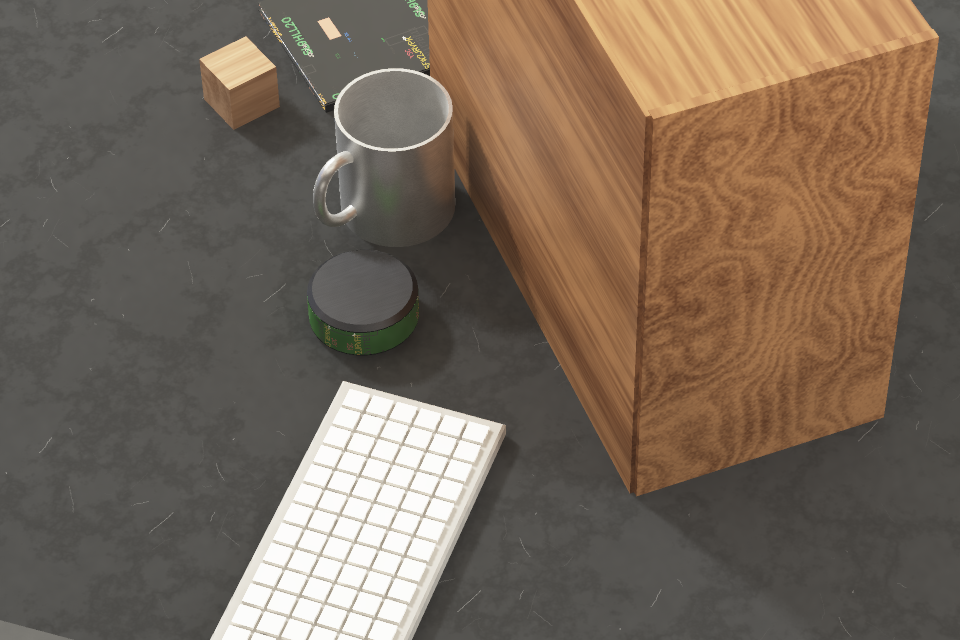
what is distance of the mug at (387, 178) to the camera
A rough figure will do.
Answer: 220 cm
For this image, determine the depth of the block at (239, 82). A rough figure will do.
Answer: 231 cm
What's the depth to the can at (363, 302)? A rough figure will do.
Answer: 217 cm
